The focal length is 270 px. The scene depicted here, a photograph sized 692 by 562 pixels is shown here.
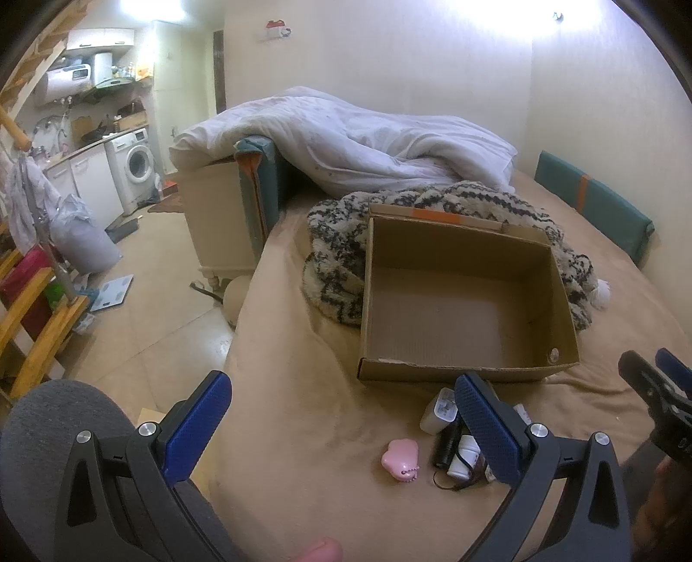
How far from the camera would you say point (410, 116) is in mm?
1199

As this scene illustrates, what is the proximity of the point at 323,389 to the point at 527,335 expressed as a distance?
323 mm

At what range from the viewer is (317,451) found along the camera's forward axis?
0.809ft

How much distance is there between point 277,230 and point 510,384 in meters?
0.568

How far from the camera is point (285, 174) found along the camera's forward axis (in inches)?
24.76

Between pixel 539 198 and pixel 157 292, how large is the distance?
76.74 inches

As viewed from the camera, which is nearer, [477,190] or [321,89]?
[477,190]

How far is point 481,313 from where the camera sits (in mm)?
370

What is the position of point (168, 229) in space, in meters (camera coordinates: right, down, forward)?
(-1.269, -0.471, 1.603)

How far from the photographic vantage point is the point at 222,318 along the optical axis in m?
1.009

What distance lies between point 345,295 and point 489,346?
0.226m

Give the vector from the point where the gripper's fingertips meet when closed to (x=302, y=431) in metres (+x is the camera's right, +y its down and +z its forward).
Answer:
(-0.044, 0.116, 0.133)

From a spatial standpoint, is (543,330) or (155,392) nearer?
(543,330)

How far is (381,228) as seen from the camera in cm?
33.8

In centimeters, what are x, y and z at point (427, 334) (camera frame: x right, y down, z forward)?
(11.7, 5.6, 35.5)

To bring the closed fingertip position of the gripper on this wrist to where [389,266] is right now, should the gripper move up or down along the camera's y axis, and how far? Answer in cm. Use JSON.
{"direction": "up", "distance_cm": 7.8}

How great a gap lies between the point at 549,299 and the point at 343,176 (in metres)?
0.521

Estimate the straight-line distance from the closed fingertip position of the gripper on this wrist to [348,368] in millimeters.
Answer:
204

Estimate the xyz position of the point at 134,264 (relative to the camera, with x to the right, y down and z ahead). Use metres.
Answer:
(-1.315, -0.189, 1.295)

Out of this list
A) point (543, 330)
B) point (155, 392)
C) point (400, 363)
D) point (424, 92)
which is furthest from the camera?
point (424, 92)

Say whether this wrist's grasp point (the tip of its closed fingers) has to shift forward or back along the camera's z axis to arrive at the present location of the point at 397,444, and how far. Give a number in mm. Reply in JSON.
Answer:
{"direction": "forward", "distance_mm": 117}

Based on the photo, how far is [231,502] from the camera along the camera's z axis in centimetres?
19.4

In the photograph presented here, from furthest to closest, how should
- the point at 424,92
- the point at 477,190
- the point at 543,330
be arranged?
the point at 424,92, the point at 477,190, the point at 543,330

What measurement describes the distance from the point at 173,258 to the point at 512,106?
95.91 inches

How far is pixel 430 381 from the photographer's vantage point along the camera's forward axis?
0.298m

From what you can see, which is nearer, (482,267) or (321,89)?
(482,267)

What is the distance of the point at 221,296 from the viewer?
3.565 ft
